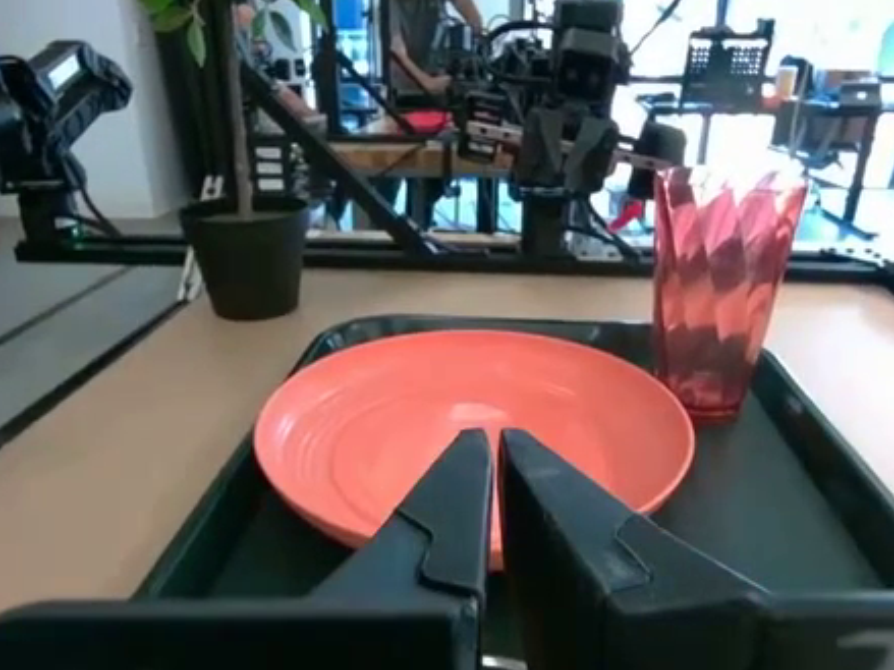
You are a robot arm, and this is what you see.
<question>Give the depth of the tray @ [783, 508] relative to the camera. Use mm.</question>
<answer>369 millimetres</answer>
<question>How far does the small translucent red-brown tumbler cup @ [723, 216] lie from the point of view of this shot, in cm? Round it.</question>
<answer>40 centimetres</answer>
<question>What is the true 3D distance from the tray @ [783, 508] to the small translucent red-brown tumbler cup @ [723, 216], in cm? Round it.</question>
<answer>18 centimetres</answer>
